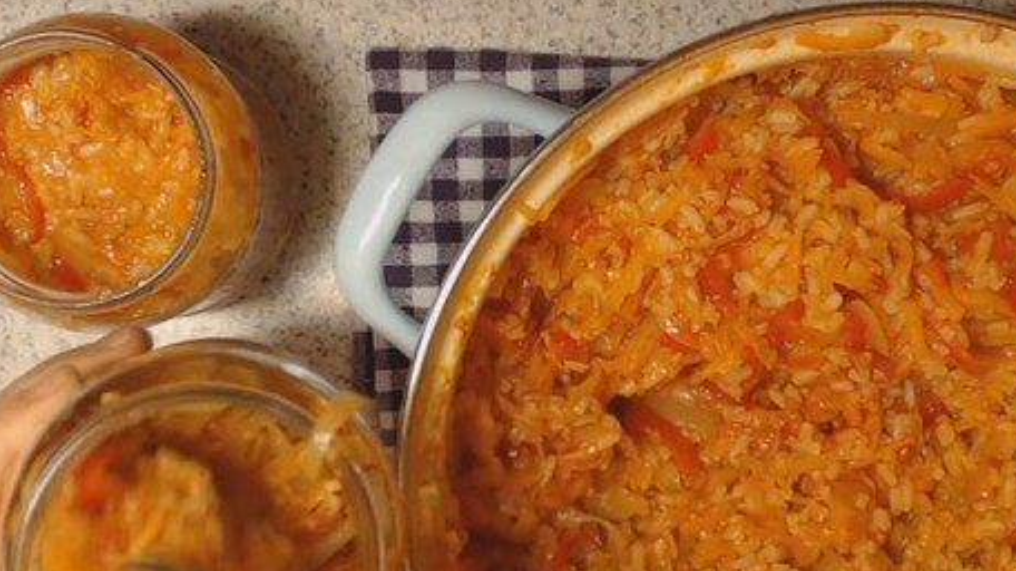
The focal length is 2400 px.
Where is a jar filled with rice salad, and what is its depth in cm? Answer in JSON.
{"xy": [108, 175], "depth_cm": 72.8}
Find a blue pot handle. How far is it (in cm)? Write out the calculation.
Pixel: (406, 184)
Edges: (346, 299), (486, 83)
Size in the image = √((486 - 346)² + (299 - 83)²) = 257 px
Physical size ≈ 7.2 cm
Depth = focal length × physical size / size in the image = 2400 × 7.2 / 257 = 67.2 cm
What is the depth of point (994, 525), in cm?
72.1
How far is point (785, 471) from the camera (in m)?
0.718
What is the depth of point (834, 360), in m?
0.716
